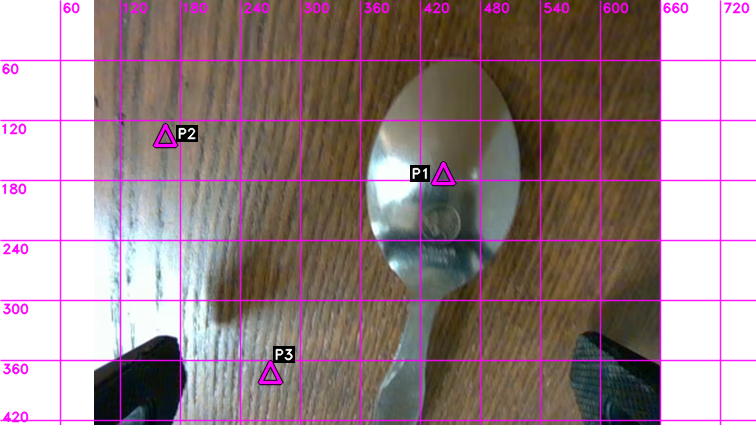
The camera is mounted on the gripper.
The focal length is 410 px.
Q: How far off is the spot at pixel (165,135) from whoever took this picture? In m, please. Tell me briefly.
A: Looks like 0.087 meters.
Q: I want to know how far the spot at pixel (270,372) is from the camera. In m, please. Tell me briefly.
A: Roughly 0.111 meters from the viewpoint.
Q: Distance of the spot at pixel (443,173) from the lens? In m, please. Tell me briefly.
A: 0.076 meters or so.
